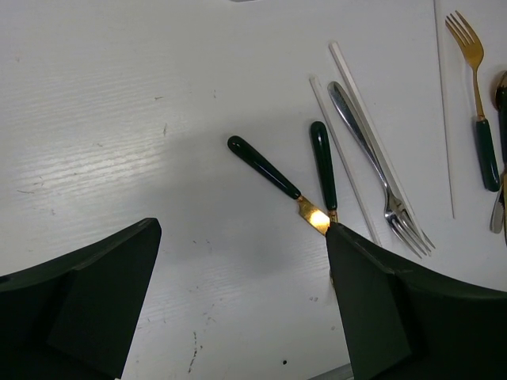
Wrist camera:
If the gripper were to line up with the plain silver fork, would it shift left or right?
right

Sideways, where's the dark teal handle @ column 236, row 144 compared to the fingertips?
left 0.9cm

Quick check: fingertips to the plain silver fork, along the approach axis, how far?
10.0cm

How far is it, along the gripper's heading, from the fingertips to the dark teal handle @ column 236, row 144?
11.7cm

